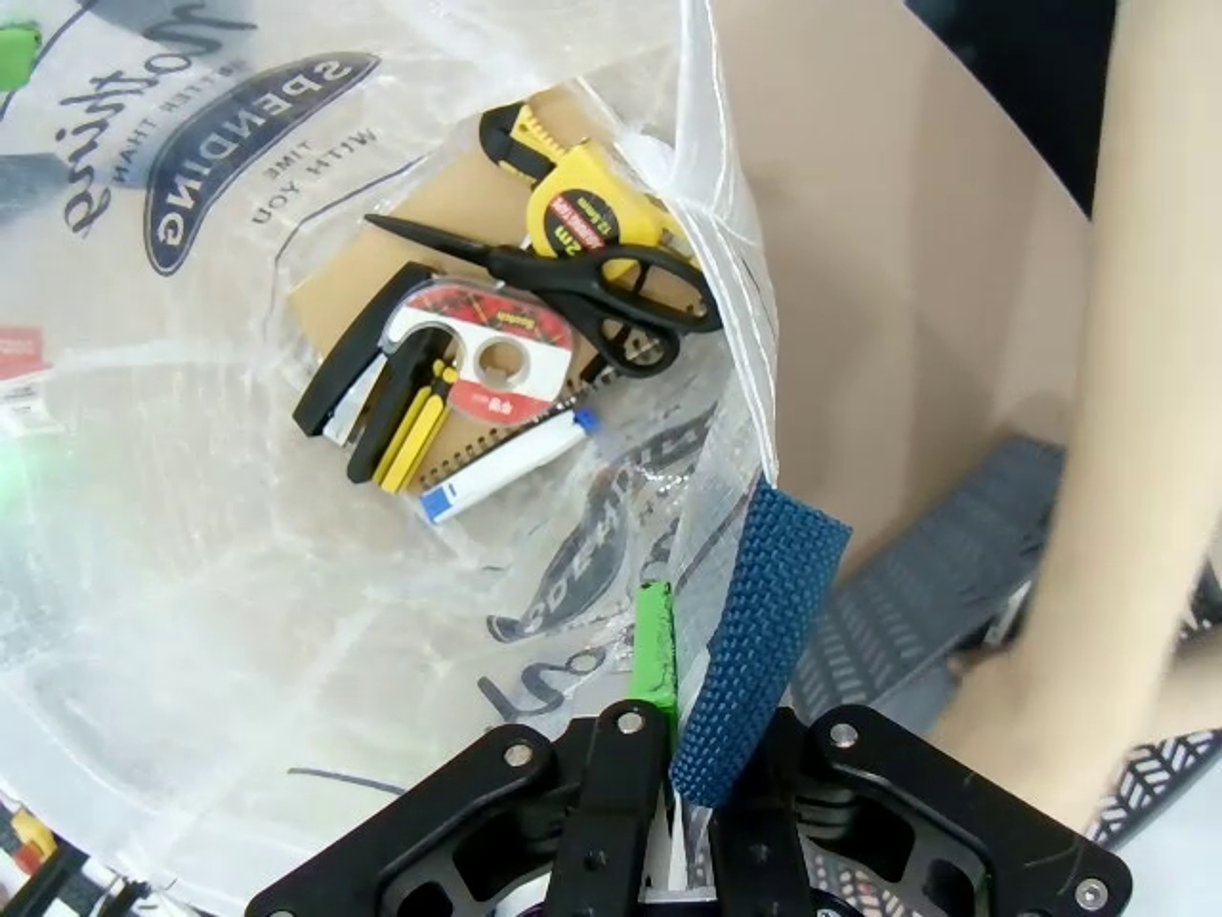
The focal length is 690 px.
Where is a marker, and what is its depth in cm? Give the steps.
Pixel: (537, 447)
Opposite edges: (424, 510), (593, 414)
Size in pixels = sqrt((593 - 424)**2 + (510 - 414)**2) = 194 px
Physical size ~ 10.0 cm
Depth = focal length * physical size / size in pixels = 690 * 10.0 / 194 = 35.6 cm
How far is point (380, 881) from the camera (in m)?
0.07
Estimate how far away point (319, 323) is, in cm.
33.8
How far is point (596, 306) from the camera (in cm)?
29.9
